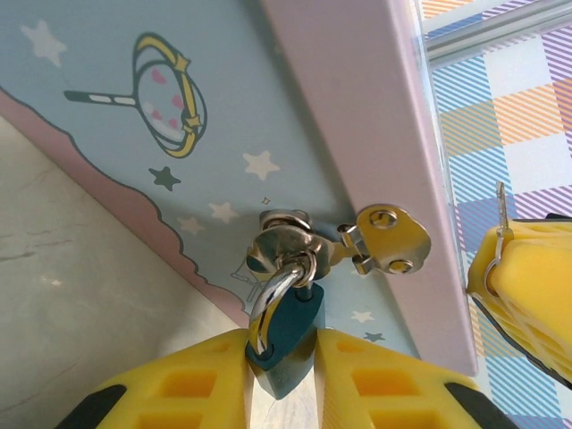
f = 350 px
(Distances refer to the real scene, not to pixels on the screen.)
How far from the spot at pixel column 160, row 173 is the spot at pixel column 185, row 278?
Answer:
Straight line: 4.1cm.
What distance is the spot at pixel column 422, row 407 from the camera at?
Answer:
Somewhere near 5.7cm.
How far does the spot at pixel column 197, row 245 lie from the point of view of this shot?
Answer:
Somewhere near 9.3cm.
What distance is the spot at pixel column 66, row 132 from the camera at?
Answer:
It's about 7.1cm away.
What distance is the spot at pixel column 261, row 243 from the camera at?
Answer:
It's 7.9cm away.
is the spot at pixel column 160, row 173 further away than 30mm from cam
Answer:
Yep.
